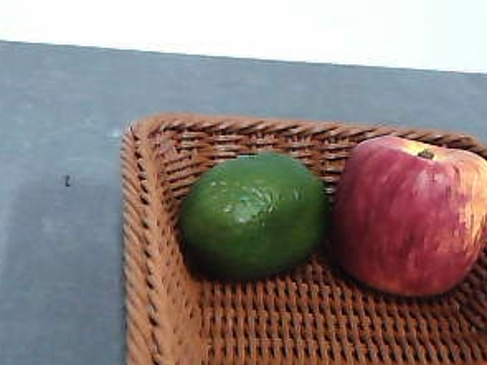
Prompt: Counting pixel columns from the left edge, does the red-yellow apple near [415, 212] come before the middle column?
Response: No.

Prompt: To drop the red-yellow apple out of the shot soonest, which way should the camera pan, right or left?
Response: Left.

